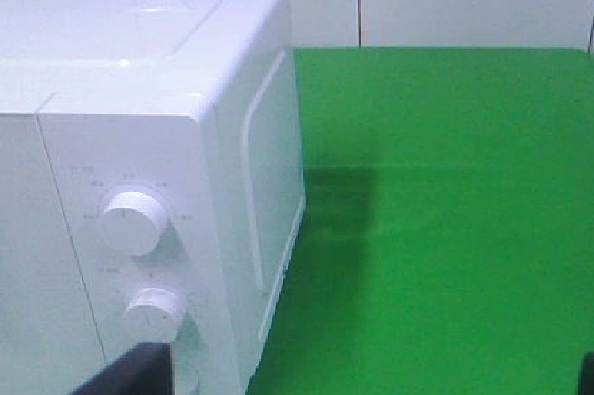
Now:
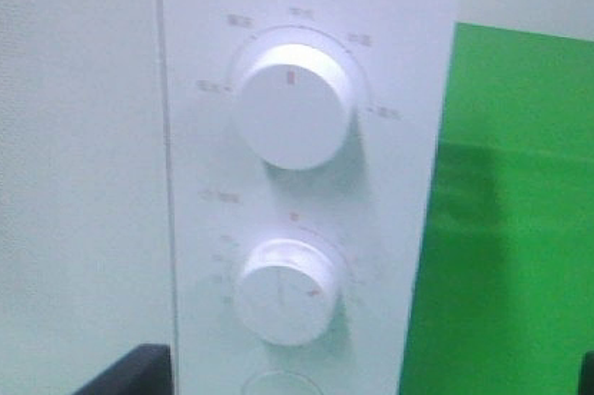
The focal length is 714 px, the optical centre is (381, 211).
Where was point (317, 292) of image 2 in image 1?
[167, 316]
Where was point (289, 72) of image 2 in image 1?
[122, 211]
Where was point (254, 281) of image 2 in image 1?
[130, 315]
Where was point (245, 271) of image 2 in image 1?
[126, 310]
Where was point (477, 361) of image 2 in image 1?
[324, 336]
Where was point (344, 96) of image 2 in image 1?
[155, 217]
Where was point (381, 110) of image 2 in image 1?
[182, 217]
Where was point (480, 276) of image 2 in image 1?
[340, 275]
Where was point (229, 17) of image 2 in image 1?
[92, 183]
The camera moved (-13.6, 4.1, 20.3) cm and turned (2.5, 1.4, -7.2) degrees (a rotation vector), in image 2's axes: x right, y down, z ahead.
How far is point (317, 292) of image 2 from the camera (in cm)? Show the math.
Match in image 1: (167, 316)
Lens distortion: small
With the camera's turn undone = (167, 316) rotated by (-2.5, -1.4, 7.2) degrees = (133, 320)
Shift in x = 133 - 317 = -184 px
Pixels from centre = 133 - 381 = -248 px
Depth = (focal length × move right - pixels from centre × move ahead) / shift = (714 × (-13.6) - (-248) × 20.3) / (-184) = (-9710.4 - (-5034.4)) / (-184) = -4676 / (-184) = 25.4 cm
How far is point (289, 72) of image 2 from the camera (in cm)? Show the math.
Match in image 1: (122, 211)
Lens distortion: small
With the camera's turn undone = (122, 211) rotated by (-2.5, -1.4, 7.2) degrees = (102, 208)
Shift in x = 102 - 289 = -187 px
Pixels from centre = 102 - 381 = -279 px
Depth = (focal length × move right - pixels from centre × move ahead) / shift = (714 × (-13.6) - (-279) × 20.3) / (-187) = (-9710.4 - (-5663.7)) / (-187) = -4046.7 / (-187) = 21.6 cm
